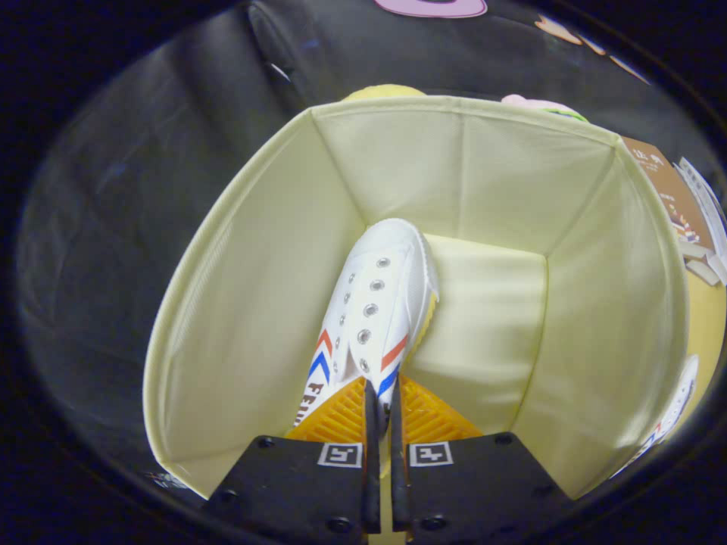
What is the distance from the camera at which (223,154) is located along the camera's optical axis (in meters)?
0.507

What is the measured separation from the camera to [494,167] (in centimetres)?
13.2

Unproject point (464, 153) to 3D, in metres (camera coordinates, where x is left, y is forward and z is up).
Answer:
(-0.063, 0.133, 0.089)

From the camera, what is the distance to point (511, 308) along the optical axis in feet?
0.603

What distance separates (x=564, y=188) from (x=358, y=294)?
0.161 metres

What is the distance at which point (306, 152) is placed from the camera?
0.150m

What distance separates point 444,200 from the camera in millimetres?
184

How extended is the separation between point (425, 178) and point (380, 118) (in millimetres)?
62

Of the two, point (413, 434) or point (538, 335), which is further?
point (538, 335)

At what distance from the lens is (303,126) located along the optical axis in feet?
0.454

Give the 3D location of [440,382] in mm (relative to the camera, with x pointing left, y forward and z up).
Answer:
(-64, 185, -108)

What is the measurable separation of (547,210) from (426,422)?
0.179m

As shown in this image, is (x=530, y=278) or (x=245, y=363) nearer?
(x=245, y=363)

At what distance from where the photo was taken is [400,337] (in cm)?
12.7

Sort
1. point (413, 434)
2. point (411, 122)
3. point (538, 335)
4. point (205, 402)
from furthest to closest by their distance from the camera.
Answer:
1. point (538, 335)
2. point (411, 122)
3. point (205, 402)
4. point (413, 434)

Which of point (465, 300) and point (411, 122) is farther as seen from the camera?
point (465, 300)

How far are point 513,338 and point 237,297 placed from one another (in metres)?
0.207

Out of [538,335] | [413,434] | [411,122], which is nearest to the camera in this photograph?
[413,434]

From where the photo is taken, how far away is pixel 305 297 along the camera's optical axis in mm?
181

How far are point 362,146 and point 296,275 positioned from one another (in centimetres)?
11.5

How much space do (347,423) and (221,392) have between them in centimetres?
8.2

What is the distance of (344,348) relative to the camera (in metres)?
0.139

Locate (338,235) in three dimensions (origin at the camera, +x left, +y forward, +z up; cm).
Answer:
(2.2, 20.8, 3.6)
